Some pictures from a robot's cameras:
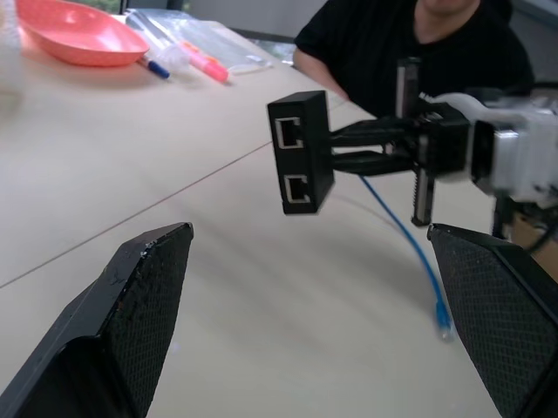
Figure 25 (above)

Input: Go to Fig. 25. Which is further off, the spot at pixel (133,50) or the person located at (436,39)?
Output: The person located at (436,39).
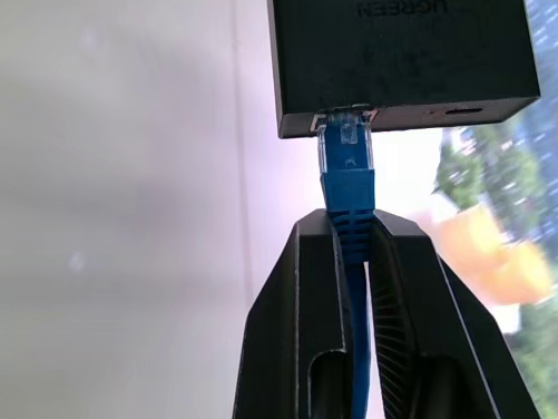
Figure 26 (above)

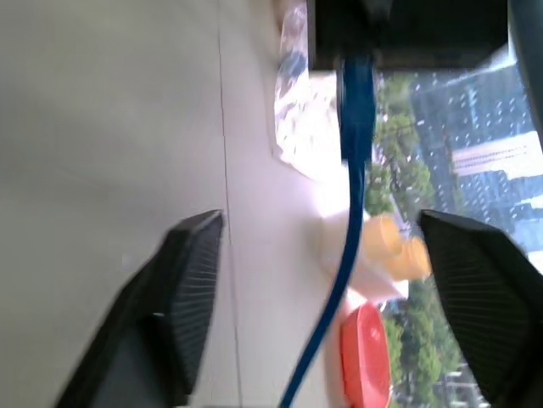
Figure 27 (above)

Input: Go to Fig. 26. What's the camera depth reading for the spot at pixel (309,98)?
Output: Estimated at 3.4 inches.
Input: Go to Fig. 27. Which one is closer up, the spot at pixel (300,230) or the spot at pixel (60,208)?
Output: The spot at pixel (60,208), by the look of it.
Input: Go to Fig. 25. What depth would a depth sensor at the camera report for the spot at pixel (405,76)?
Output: The depth is 8.5 inches.
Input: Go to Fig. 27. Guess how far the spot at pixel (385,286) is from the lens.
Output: Close to 17.9 inches.
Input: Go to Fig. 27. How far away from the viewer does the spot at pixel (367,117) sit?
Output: The depth is 4.3 inches.
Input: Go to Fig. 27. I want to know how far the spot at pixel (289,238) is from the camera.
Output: Approximately 14.6 inches.
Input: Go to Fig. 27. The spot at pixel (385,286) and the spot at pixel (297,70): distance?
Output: That's roughly 12.5 inches.
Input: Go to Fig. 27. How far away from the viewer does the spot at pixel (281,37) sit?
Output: Roughly 17.6 inches from the viewpoint.
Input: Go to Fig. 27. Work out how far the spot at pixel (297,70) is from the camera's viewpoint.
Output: Its depth is about 17.9 inches.
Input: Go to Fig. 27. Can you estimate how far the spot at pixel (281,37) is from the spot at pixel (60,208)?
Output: 15.3 inches or so.
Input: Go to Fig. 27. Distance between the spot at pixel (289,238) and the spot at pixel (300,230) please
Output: About 1.3 inches apart.
